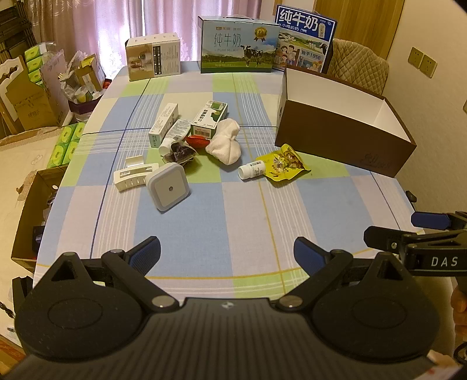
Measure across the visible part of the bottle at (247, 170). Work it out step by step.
Actual size ≈ 5.3 cm
Edge pixels: (238, 173), (265, 166)
Apparent size = √((265 − 238)² + (173 − 166)²) = 28 px
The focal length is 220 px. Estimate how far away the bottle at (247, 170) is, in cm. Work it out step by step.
Depth = focal length × actual size ÷ apparent size = 220 × 5.3 ÷ 28 = 41.6 cm
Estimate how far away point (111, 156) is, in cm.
42.2
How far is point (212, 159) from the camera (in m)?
0.44
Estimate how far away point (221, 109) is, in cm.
50.4
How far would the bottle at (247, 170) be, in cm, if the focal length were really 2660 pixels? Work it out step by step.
Depth = focal length × actual size ÷ apparent size = 2660 × 5.3 ÷ 28 = 503.5 cm
